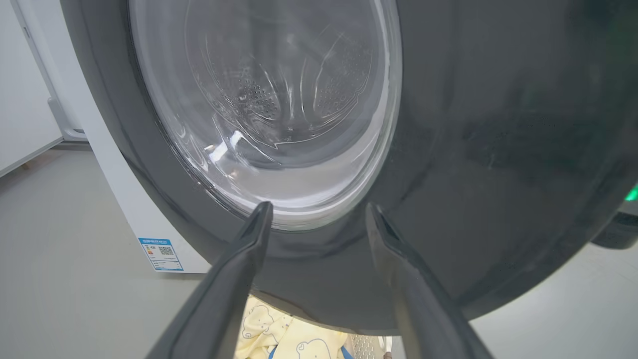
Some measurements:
Prompt: From where this photo was taken, how far away is the washing machine at <125, 199>? Answer in cm. Leave out the unit.
Response: 41.7

Prompt: At which pixel can you see a blue label, and how far away, in cm?
Response: <161, 253>, 49.5 centimeters

Prompt: Depth of pixel <156, 265> from the viewer? Answer in cm. Leave out the unit.
Response: 51.9

